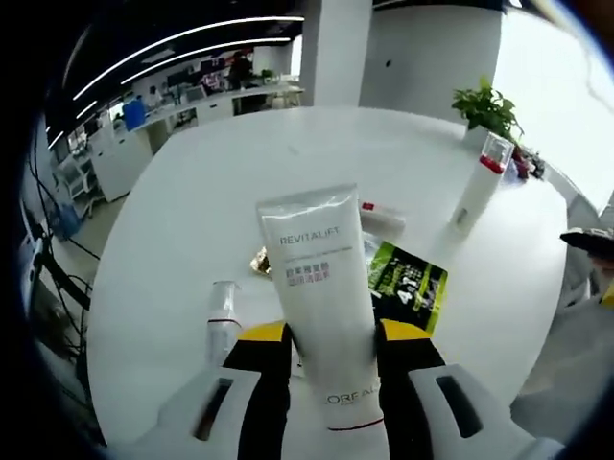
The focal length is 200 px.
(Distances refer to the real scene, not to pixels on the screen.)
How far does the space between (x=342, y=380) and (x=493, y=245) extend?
1.103 feet

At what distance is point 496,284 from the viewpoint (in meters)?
0.210

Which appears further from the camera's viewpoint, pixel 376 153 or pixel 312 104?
pixel 312 104

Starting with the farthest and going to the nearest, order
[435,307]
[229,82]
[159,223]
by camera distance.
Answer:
[229,82]
[159,223]
[435,307]

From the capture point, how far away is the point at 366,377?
0.302 ft

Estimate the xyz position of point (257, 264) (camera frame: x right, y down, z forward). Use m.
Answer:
(-0.078, 0.031, 0.217)

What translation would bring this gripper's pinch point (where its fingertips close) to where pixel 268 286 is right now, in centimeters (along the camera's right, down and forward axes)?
(-5.9, 0.2, 7.7)

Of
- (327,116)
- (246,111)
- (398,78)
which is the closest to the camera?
(327,116)

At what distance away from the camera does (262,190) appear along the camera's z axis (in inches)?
12.66

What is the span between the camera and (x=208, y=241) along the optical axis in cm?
23.7

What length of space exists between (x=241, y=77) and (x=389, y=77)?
100.66 inches

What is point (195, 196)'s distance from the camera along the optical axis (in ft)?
0.998

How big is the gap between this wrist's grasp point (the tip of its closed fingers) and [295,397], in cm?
8.5

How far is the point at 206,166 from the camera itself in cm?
38.7

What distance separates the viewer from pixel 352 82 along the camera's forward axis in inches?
84.90

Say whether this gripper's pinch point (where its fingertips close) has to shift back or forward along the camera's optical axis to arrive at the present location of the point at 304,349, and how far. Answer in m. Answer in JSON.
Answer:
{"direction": "back", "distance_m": 0.030}

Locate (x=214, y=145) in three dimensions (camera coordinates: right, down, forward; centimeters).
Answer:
(-33.0, -26.7, 48.5)

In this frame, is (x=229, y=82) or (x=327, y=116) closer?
(x=327, y=116)

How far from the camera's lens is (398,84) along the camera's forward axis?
7.223ft

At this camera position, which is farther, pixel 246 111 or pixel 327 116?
pixel 246 111

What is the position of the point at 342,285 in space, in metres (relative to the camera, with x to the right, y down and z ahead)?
(0.007, 0.022, 0.089)

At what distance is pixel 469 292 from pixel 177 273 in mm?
364

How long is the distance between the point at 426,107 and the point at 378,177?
8.638ft

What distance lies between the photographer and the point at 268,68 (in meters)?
3.884

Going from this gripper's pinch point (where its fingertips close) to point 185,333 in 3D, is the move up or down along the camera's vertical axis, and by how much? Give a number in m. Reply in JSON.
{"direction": "down", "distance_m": 0.047}

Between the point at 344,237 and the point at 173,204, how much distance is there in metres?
0.354

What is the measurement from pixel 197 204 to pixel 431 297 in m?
0.368
